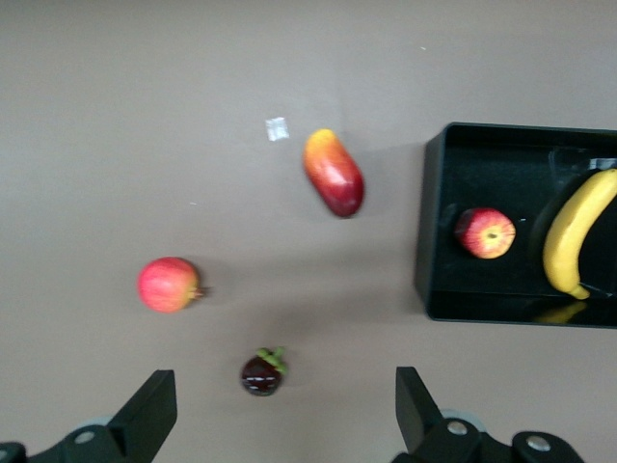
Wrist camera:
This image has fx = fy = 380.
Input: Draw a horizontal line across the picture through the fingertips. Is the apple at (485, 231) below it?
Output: no
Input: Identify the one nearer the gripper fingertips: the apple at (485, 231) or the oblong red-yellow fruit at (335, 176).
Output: the oblong red-yellow fruit
